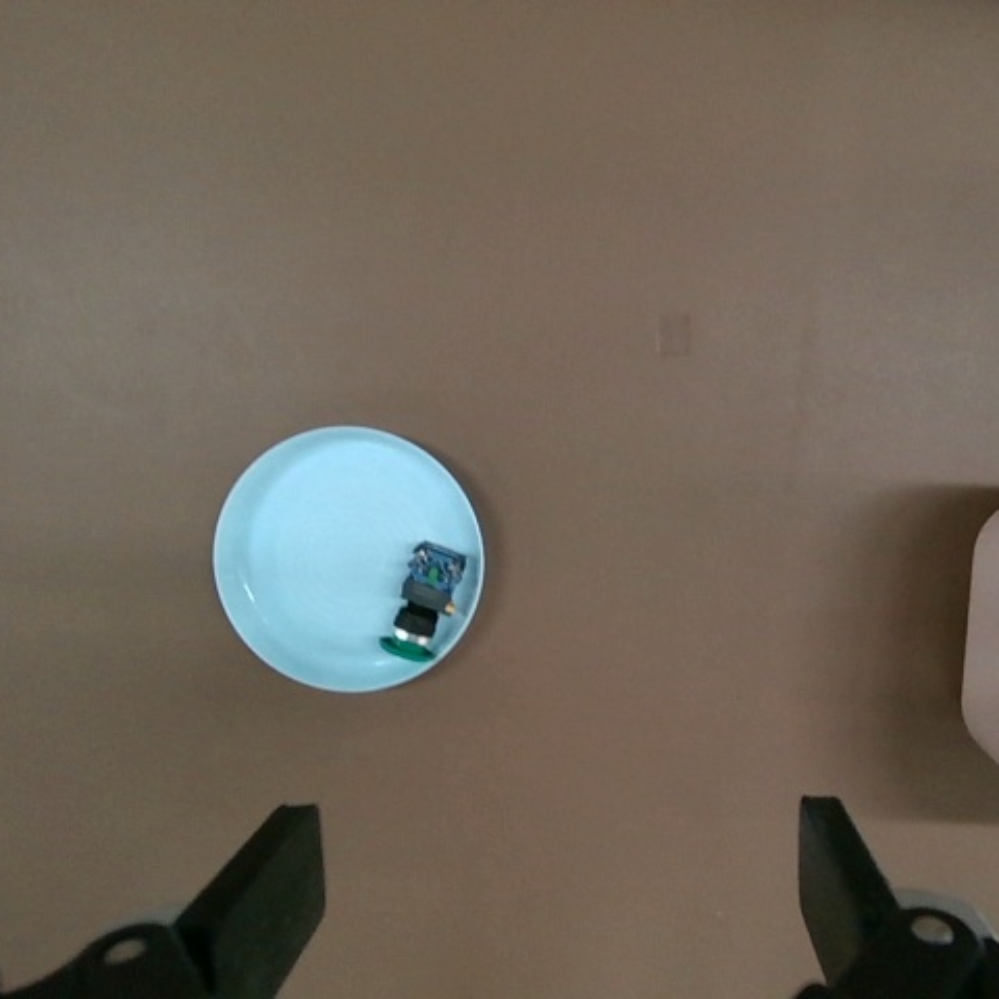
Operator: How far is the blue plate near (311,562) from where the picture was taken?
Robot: 22.4 inches
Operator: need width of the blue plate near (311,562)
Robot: 7.3 inches
